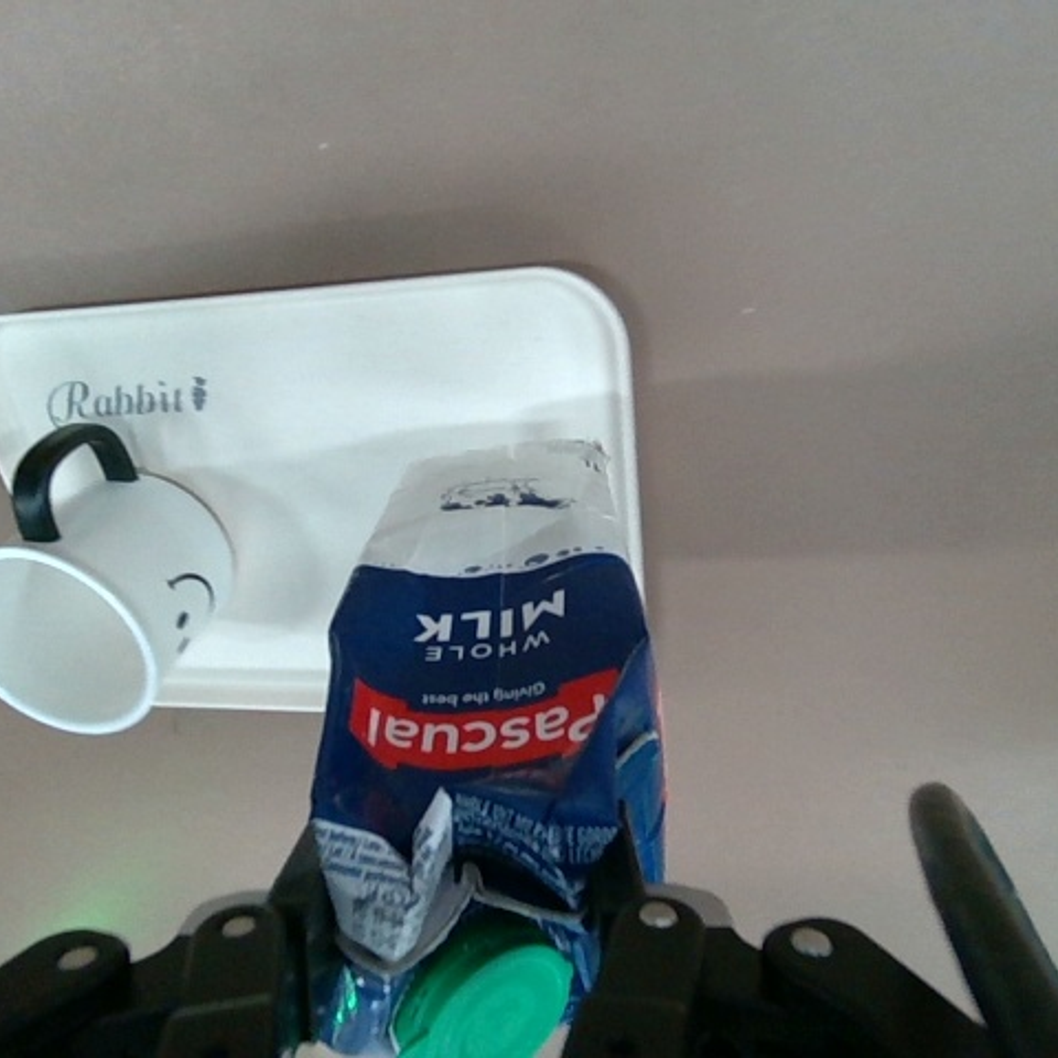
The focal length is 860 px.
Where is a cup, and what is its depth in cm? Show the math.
Position in the image: (71, 618)
Endpoints: (3, 699), (160, 478)
Size in pixels = √((160 − 3)² + (699 − 478)²) = 271 px
True size ≈ 11.9 cm
Distance from the camera = focal length × true size / size in pixels = 860 × 11.9 / 271 = 37.8 cm
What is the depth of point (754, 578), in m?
0.39
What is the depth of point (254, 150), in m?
0.33
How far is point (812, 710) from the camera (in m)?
0.42
